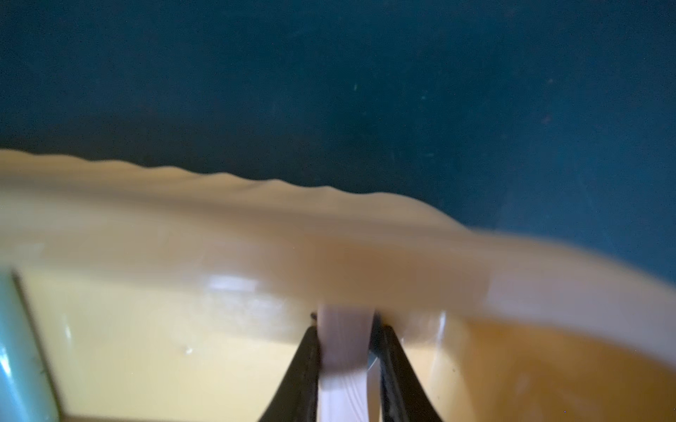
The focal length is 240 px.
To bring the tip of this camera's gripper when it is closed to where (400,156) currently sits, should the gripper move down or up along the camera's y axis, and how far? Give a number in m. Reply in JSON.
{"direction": "up", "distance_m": 0.068}

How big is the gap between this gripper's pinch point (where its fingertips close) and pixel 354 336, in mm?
18

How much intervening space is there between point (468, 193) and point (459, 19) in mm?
52

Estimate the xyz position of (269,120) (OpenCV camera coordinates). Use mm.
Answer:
(-23, -28, 80)

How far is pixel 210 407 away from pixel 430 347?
10.1 centimetres

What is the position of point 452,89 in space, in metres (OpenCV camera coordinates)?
(0.037, -0.036, 0.077)

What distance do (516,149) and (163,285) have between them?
136 mm

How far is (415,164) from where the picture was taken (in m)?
0.083

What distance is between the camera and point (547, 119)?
0.079m

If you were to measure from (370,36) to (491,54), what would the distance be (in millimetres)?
39

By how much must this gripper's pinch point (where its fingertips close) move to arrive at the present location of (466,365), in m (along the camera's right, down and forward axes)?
(0.054, 0.012, 0.006)

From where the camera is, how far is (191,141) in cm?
8.2

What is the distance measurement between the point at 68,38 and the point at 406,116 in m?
0.110

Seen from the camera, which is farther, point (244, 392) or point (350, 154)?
point (244, 392)

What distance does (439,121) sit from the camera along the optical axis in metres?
0.080

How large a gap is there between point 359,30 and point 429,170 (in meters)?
0.048

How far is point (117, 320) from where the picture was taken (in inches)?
3.72

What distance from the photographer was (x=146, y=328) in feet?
0.313

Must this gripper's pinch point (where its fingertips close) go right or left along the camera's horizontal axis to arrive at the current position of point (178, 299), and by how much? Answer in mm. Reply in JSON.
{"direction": "left", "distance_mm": 63}

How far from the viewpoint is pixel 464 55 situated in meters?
0.074

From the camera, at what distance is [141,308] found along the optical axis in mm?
93

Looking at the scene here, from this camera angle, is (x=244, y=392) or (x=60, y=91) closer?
(x=60, y=91)

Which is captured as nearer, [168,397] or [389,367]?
[389,367]

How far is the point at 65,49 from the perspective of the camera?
7.5 cm

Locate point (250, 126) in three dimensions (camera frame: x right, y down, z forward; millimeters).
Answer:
(-30, -26, 80)
